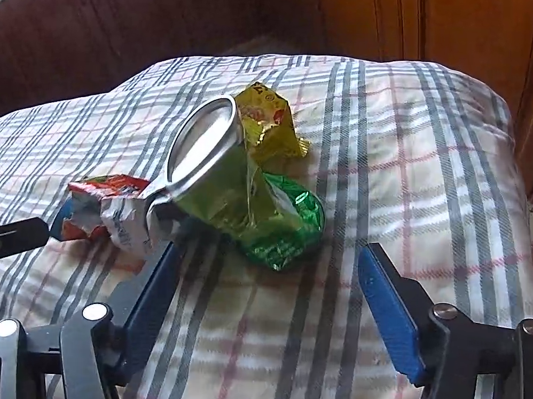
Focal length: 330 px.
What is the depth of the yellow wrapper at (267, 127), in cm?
22.7
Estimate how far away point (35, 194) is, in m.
0.271
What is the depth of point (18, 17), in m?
1.004
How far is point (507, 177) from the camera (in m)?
0.156
